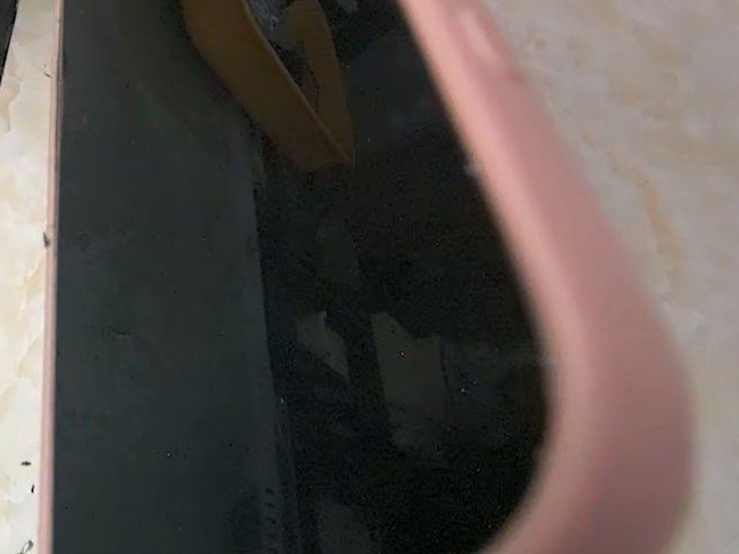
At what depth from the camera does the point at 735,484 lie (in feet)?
1.317

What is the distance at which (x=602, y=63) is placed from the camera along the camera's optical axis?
51.0cm

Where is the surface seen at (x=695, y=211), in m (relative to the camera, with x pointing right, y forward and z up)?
(0.153, 0.472, 0.034)

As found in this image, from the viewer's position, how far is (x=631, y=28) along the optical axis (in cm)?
53.0

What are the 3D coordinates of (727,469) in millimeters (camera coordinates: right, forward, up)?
(137, 404, -72)

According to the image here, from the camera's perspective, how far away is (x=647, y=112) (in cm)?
49.8

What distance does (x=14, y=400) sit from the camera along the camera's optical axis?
310 mm

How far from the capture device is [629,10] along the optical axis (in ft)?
1.769

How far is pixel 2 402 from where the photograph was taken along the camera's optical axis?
0.307m

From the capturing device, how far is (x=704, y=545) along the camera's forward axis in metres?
0.384
